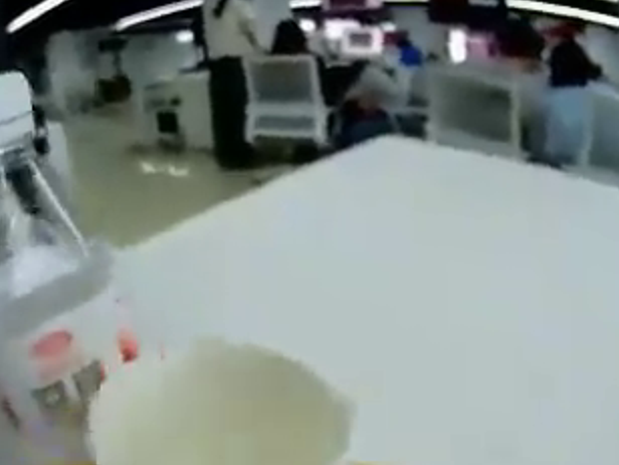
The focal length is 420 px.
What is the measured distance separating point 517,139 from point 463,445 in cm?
175.5

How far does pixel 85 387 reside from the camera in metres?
0.103

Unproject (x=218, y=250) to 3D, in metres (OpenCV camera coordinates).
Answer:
(-0.082, 0.016, 0.380)

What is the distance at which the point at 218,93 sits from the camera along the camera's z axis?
3.056 metres

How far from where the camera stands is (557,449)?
0.582 ft

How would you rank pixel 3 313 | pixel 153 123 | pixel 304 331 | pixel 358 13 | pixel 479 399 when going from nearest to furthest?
pixel 3 313
pixel 479 399
pixel 304 331
pixel 358 13
pixel 153 123

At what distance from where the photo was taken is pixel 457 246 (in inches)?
15.39

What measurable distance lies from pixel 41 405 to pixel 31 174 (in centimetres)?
6.5

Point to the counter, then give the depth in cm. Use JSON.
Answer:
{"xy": [515, 331], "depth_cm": 27.1}

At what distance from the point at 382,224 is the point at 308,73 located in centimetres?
207.5

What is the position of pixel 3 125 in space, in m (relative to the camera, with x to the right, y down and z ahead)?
(-0.073, -0.029, 0.083)

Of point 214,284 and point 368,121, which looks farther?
point 368,121

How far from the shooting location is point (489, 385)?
0.738ft

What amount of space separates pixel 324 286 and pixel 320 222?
4.90 inches

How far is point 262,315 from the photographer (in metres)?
0.288

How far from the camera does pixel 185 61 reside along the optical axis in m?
4.795

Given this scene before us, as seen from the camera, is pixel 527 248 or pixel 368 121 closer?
pixel 527 248

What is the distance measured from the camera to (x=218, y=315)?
286 mm
